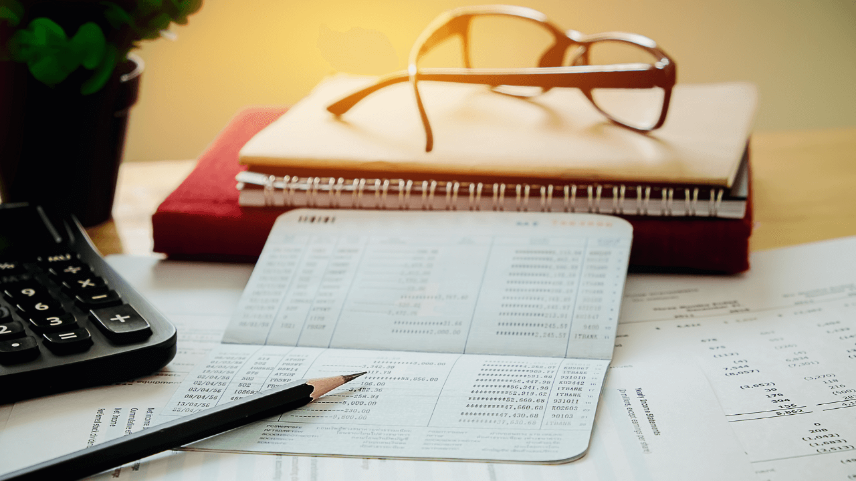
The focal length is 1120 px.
1. Length of the eyeglasses @ (561, 64)?
A: 135mm B: 68mm
A
2. Need the red notebook @ (250, 227)'s length.
A: 411mm B: 209mm
B
3. Tell me how far into the scene the eyeglasses @ (561, 64) sits, measured from the camera.
A: 235mm B: 461mm
B
